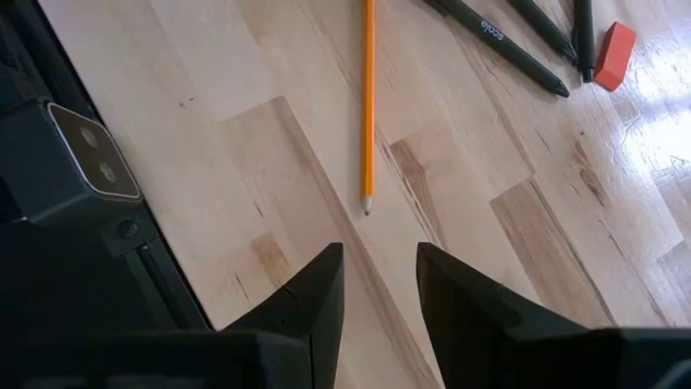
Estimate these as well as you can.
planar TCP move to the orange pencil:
left by 1 millimetre and up by 54 millimetres
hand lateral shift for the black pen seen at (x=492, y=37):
right by 83 millimetres
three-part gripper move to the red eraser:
right by 189 millimetres, up by 74 millimetres and forward by 189 millimetres
